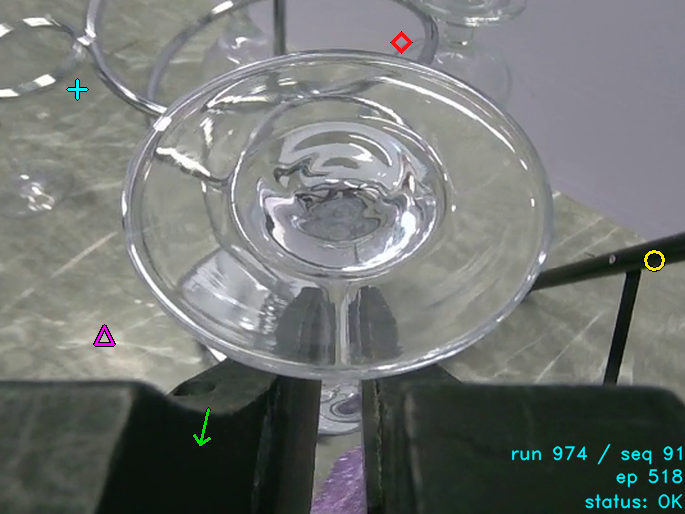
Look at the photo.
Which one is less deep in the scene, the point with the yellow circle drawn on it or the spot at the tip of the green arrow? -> spot at the tip of the green arrow
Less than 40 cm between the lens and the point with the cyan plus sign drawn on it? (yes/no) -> no
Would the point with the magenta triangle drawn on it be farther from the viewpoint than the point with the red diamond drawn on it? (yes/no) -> no
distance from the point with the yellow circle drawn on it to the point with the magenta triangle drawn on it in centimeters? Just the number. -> 36.0
